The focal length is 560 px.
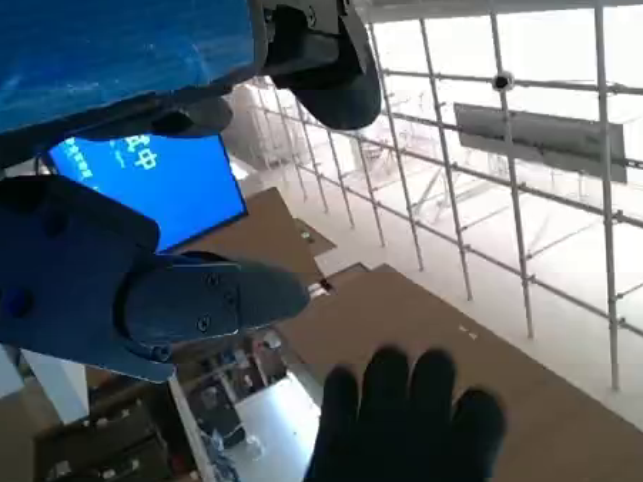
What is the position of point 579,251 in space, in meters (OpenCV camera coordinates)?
(1.540, 0.062, 3.510)

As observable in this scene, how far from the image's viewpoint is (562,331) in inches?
139.16

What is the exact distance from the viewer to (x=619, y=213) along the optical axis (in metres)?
3.232

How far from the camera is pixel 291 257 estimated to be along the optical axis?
148.55 inches

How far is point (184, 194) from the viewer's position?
1092 millimetres

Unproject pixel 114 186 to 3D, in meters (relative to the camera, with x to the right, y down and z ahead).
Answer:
(-0.401, -0.107, 1.049)

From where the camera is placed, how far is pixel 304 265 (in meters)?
3.799

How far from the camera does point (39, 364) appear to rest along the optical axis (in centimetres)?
97.1

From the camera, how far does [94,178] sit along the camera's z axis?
1.037 m

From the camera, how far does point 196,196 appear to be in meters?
1.099

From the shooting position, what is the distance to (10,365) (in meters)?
0.973

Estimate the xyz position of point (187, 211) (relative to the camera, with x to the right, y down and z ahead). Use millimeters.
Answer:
(-268, -58, 1095)
